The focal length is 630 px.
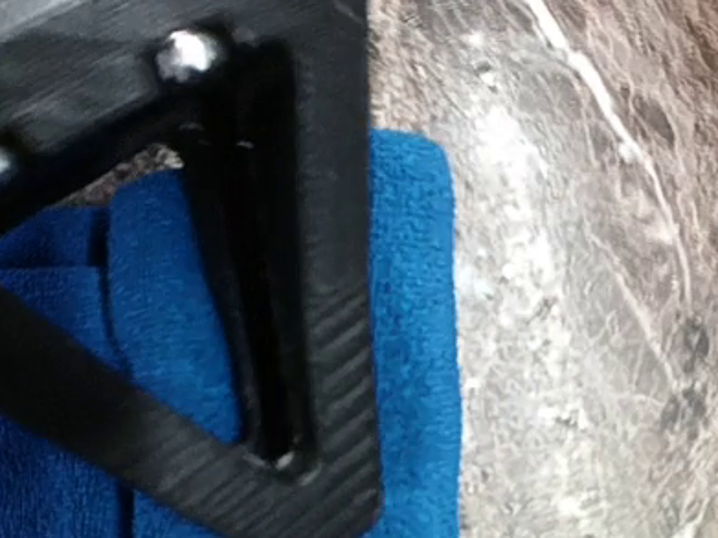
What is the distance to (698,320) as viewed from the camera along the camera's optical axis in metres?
0.14

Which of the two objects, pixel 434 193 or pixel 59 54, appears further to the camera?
pixel 434 193

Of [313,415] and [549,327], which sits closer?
[313,415]

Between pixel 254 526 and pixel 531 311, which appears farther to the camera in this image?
pixel 531 311

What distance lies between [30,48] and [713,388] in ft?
0.49

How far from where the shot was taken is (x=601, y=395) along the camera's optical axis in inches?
5.10

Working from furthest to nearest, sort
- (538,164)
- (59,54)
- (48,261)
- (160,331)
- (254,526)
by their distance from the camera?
(538,164)
(48,261)
(160,331)
(254,526)
(59,54)

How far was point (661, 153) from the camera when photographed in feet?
0.47

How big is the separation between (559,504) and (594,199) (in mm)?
69

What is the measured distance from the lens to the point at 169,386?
9.1 centimetres

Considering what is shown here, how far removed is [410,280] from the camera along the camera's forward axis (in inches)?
4.10

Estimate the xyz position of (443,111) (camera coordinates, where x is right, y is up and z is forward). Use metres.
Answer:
(0.020, 0.037, 0.143)

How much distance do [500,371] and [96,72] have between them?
0.343ft

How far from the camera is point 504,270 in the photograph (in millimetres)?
135

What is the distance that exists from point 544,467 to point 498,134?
7.5 centimetres

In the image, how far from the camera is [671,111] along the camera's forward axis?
14.8 cm

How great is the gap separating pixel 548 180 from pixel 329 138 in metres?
0.09

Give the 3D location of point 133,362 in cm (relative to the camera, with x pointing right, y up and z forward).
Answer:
(-3.6, -1.5, 9.5)

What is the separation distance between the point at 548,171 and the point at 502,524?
7.9 cm

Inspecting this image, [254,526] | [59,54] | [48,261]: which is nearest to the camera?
[59,54]

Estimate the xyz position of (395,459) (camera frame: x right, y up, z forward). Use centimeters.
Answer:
(0.6, -2.9, 9.4)

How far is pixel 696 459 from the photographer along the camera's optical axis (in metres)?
0.13

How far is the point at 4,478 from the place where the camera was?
0.10m
